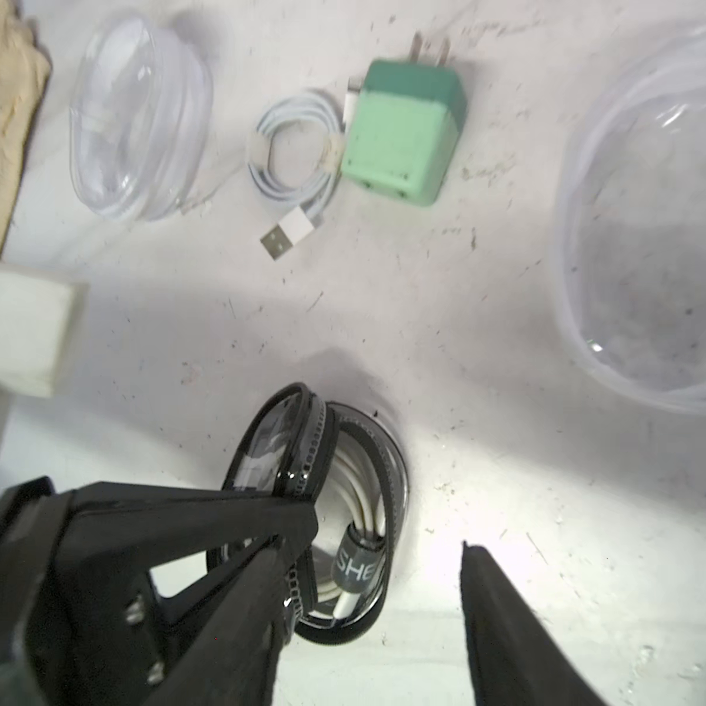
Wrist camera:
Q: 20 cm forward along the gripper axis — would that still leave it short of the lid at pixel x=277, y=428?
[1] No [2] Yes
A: [1] No
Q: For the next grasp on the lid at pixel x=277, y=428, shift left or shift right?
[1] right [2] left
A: [2] left
